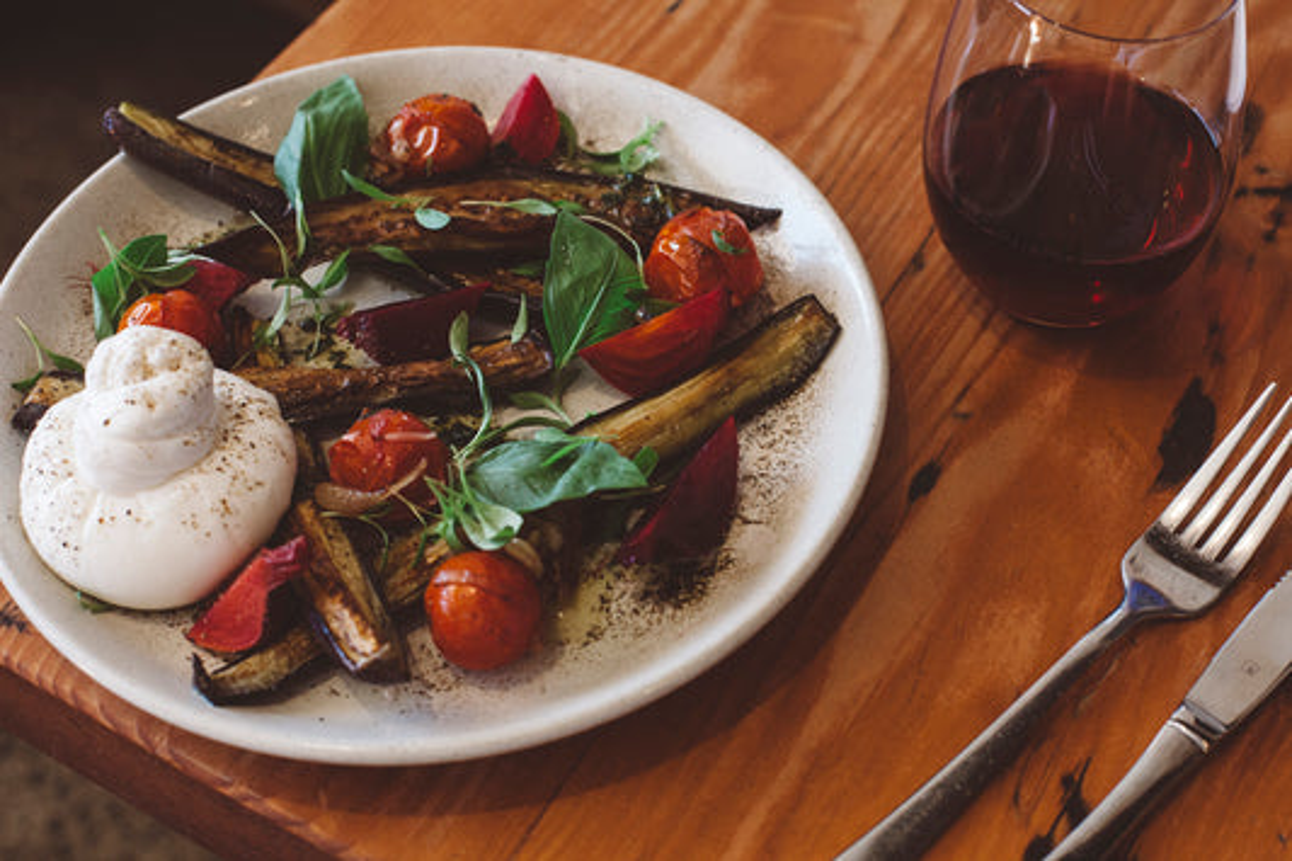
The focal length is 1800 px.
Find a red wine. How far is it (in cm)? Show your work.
Pixel: (1070, 187)
Edges: (924, 161), (1218, 217)
Size in pixels = sqrt((1218 - 924)^2 + (217 - 161)^2) = 299 px
Real size ≈ 8.6 cm
Distance = focal length * real size / size in pixels = 1800 * 8.6 / 299 = 51.8 cm
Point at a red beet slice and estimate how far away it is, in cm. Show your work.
Pixel: (408, 326)
Edges: (345, 338), (478, 304)
Size in pixels = sqrt((478 - 345)^2 + (338 - 304)^2) = 137 px
Real size ≈ 4.3 cm
Distance = focal length * real size / size in pixels = 1800 * 4.3 / 137 = 56.5 cm
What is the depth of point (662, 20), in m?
0.702
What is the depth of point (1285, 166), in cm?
63.9
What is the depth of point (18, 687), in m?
0.525
